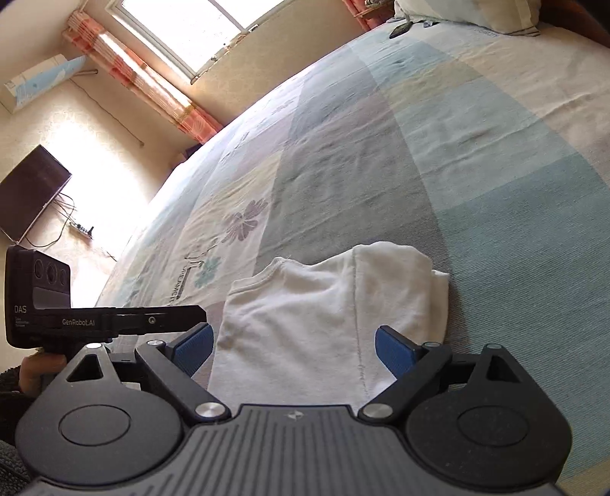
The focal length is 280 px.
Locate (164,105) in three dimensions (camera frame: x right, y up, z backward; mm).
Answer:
(-1237, 1484, -2191)

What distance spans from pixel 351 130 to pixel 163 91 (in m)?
2.50

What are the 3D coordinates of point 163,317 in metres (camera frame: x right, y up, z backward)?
(-0.093, -0.039, -0.182)

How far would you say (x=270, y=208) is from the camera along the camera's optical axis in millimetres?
461

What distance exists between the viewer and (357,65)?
685mm

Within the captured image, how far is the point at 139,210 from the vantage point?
7.172ft

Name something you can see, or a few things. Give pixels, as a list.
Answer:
- window (190, 27)

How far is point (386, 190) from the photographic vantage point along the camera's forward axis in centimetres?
30.0

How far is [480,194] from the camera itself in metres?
0.21

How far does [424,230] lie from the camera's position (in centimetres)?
23.7

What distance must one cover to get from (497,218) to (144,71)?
2893 mm

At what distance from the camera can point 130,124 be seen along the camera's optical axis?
7.374 feet

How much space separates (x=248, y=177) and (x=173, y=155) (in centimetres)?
251.0

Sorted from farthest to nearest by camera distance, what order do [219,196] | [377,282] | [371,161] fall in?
[219,196] → [371,161] → [377,282]

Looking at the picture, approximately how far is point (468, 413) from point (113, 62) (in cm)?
315.2

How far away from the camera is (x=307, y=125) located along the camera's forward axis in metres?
0.58

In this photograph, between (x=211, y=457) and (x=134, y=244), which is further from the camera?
(x=134, y=244)

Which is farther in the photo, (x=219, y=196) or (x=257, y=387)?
(x=219, y=196)
